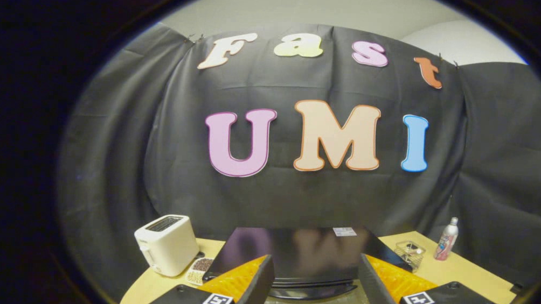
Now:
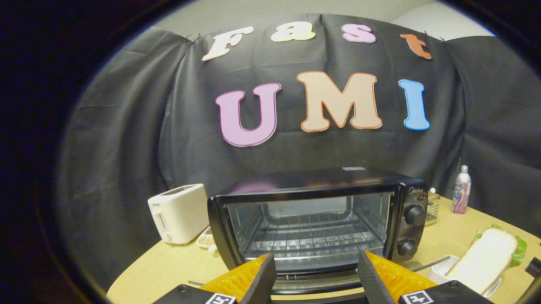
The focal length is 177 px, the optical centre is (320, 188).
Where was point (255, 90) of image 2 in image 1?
[249, 115]
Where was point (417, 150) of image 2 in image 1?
[410, 193]
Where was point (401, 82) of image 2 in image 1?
[405, 118]
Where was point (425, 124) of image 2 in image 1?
[423, 165]
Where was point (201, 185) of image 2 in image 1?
[187, 218]
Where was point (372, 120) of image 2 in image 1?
[368, 161]
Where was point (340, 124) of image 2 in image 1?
[335, 164]
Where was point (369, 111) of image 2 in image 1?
[368, 150]
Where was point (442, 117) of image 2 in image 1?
[441, 156]
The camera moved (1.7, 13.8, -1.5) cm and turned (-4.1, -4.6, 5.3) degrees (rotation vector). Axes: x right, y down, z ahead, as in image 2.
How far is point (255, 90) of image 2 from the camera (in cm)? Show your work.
Match in image 1: (249, 115)
Lens distortion: too large to triangulate
Estimated depth ≈ 61.6 cm
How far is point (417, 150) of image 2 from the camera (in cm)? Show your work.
Match in image 1: (410, 193)
Lens distortion: too large to triangulate
Estimated depth ≈ 75.9 cm
